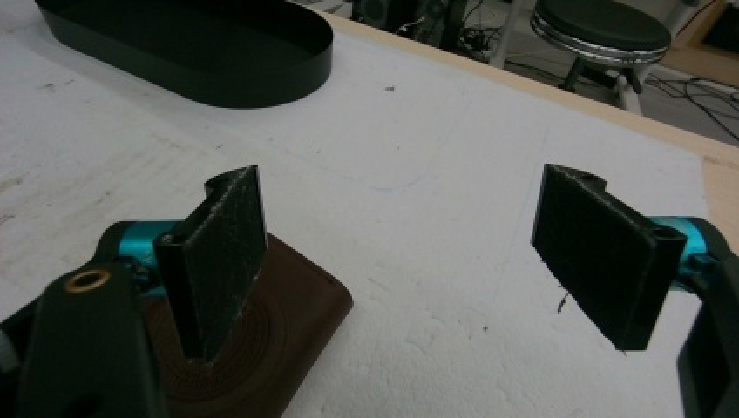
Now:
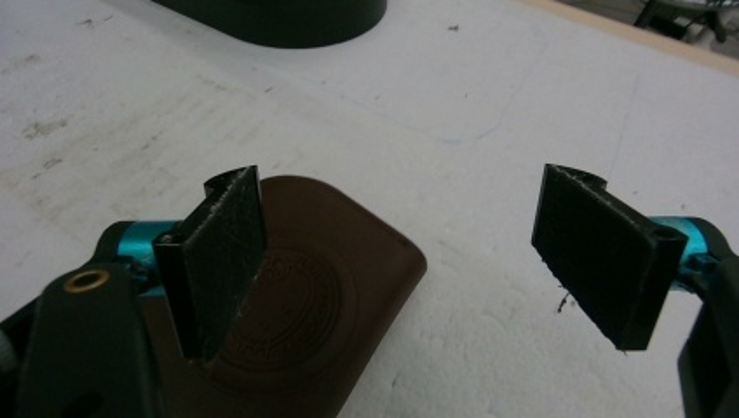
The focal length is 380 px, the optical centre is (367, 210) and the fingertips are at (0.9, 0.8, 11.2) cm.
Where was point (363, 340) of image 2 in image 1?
[290, 369]
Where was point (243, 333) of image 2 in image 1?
[180, 368]
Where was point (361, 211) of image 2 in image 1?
[293, 254]
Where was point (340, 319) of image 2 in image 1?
[270, 351]
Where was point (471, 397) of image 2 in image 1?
out of view
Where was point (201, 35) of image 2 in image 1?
[158, 97]
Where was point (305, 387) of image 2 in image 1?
[235, 413]
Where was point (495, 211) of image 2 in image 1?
[420, 250]
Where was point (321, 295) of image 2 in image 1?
[253, 330]
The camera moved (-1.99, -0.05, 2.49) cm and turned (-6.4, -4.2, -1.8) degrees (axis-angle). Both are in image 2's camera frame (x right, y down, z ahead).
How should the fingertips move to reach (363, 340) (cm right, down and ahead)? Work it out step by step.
Match in image 1: (290, 369)
Lens distortion: small
Without the rotation = (290, 369) rotated by (6.4, 4.2, 1.8) degrees = (317, 318)
Parallax in x = 317 - 363 = -46 px
Pixels from centre = 317 - 367 = -50 px
Depth = (focal length * move right - pixels from centre * move ahead) / parallax = (380 * (-1.99) - (-50) * 2.49) / (-46) = (-756.2 - (-124.5)) / (-46) = -631.7 / (-46) = 13.7 cm
Right of the camera = (x - centre x) * depth / focal length = (363 - 367) * 13.7 / 380 = -0.1 cm
Down from the camera = (y - centre y) * depth / focal length = (340 - 210) * 13.7 / 380 = 4.7 cm
Offset = (right, down, depth) - fingertips = (-0.1, 4.7, 13.7) - (0.9, 0.8, 11.2) = (-1.0, 3.9, 2.5) cm
Would the fingertips close on that exact spot? no
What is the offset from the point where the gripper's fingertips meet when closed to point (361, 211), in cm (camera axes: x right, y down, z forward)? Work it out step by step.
Match in image 1: (293, 254)
Lens distortion: small
Without the rotation = (293, 254) rotated by (6.4, 4.2, 1.8) degrees = (321, 209)
Parallax in x = 321 - 361 = -40 px
Pixels from centre = 321 - 367 = -46 px
Depth = (focal length * move right - pixels from centre * move ahead) / parallax = (380 * (-1.99) - (-46) * 2.49) / (-40) = (-756.2 - (-114.54)) / (-40) = -641.66 / (-40) = 16.0 cm
Right of the camera = (x - centre x) * depth / focal length = (361 - 367) * 16.0 / 380 = -0.3 cm
Down from the camera = (y - centre y) * depth / focal length = (211 - 210) * 16.0 / 380 = 0.0 cm
Offset = (right, down, depth) - fingertips = (-0.3, 0.0, 16.0) - (0.9, 0.8, 11.2) = (-1.2, -0.8, 4.8) cm
Would the fingertips close on that exact spot? no
